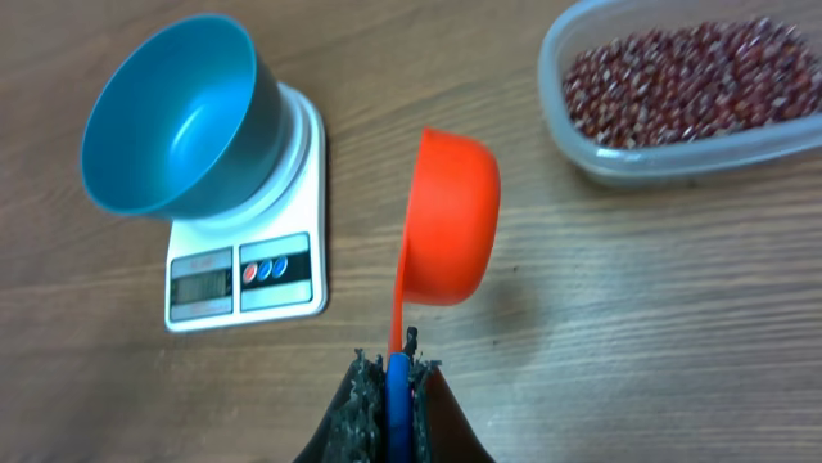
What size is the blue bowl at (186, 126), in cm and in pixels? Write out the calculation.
True size ≈ 16.4 cm
Edges: (85, 185), (272, 74)
Size in pixels = √((272 − 85)² + (185 − 74)²) = 217 px
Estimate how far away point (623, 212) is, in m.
0.273
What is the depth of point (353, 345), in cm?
30.6
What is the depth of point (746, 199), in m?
0.251
